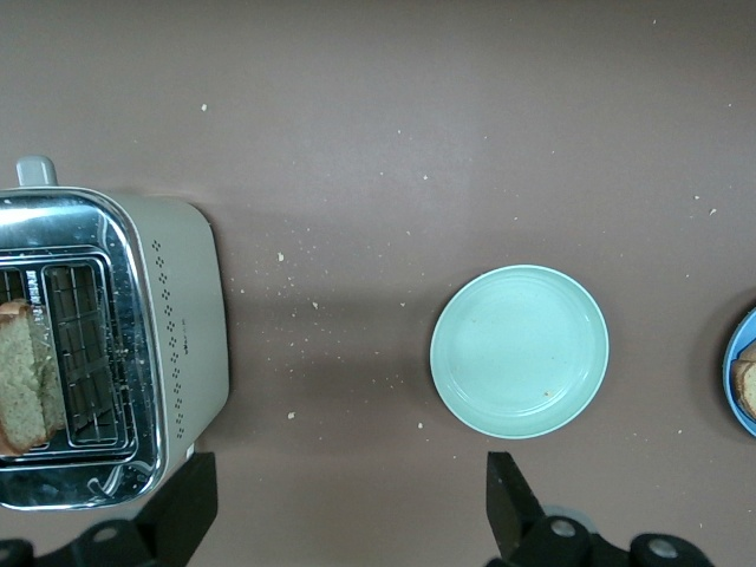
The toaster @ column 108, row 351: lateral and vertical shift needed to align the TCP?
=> Left by 0.191 m and up by 0.001 m
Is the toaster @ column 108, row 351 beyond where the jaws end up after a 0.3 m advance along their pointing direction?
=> No
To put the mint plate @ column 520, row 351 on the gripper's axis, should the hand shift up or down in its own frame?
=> Down
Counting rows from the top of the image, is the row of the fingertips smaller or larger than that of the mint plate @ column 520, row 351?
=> Larger
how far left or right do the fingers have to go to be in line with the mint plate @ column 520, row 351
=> Right by 0.168 m
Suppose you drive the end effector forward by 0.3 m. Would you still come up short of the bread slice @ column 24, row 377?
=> No
